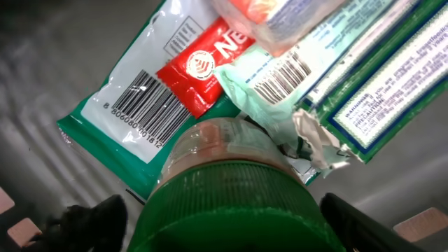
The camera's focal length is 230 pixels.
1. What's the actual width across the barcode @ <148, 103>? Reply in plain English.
My estimate is 0.036m.
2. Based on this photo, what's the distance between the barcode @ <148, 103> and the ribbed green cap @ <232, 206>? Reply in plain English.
~0.093m
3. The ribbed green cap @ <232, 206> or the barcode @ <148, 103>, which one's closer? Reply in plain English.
Looks like the ribbed green cap.
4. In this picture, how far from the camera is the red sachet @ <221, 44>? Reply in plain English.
Roughly 0.115m from the viewpoint.
